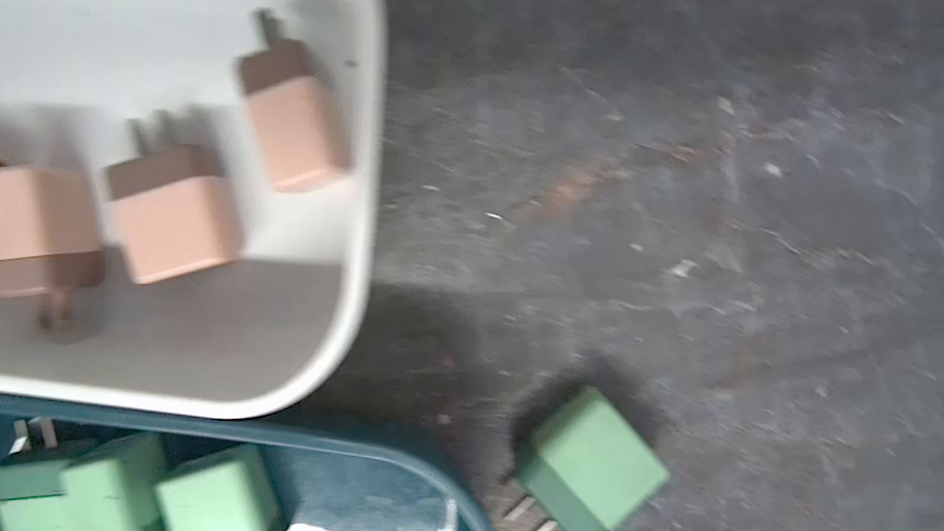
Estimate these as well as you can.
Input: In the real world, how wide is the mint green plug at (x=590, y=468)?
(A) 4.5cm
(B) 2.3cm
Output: (A) 4.5cm
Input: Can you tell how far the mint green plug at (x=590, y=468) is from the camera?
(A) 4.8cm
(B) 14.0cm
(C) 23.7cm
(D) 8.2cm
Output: (C) 23.7cm
